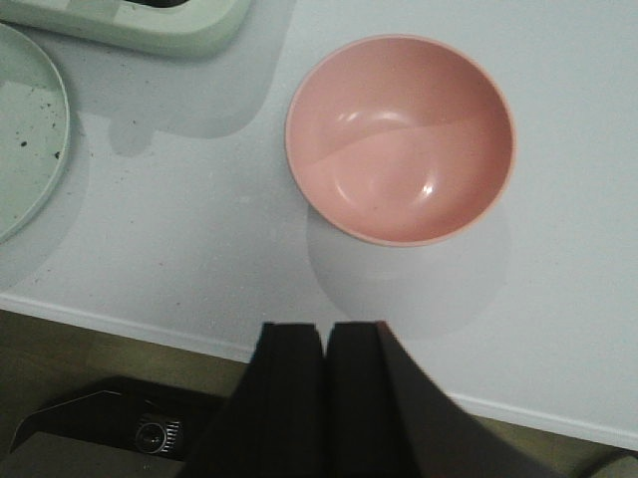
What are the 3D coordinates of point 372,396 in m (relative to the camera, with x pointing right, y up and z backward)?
(0.009, -0.029, -0.086)

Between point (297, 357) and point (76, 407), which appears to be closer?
point (297, 357)

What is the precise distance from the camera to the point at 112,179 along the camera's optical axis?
13.38 inches

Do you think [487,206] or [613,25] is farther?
[613,25]

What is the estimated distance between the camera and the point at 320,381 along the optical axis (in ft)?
0.294

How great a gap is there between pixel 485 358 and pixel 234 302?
16.4cm

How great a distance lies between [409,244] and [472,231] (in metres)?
0.068

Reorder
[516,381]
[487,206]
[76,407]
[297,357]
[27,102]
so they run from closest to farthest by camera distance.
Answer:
[297,357], [487,206], [516,381], [27,102], [76,407]

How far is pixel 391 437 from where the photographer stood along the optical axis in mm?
77

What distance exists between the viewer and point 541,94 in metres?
0.359

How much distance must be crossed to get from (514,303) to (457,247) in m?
0.051

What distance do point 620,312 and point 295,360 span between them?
0.980 feet

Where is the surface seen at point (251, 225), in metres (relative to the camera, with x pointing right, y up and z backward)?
(-0.049, 0.002, -0.332)

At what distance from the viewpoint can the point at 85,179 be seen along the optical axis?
339 millimetres

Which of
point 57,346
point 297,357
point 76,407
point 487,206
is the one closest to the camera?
point 297,357

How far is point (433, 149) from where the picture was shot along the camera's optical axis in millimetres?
329

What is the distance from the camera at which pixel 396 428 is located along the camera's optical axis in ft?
0.254

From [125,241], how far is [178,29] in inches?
5.58

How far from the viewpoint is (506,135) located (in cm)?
29.2

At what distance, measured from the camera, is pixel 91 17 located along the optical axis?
0.311 m

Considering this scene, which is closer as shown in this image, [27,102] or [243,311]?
[243,311]

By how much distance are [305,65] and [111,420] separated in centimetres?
82.3

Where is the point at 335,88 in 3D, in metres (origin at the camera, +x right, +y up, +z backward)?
(0.008, 0.095, -0.331)
